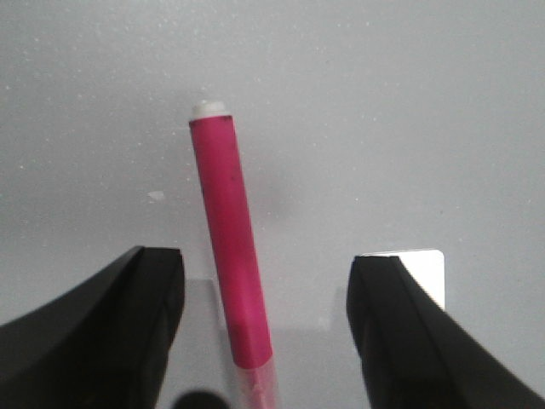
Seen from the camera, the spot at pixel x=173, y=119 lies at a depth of 0.158 m.
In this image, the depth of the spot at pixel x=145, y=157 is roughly 0.158 m.
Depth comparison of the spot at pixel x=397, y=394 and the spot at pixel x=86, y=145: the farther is the spot at pixel x=86, y=145.
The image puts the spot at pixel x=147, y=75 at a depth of 0.156 m.
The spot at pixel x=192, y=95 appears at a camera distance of 0.158 m.
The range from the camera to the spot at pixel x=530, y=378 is 0.184 m.
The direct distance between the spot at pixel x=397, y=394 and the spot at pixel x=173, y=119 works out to 0.121 m.
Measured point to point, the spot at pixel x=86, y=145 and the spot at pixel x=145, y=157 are 0.021 m apart.
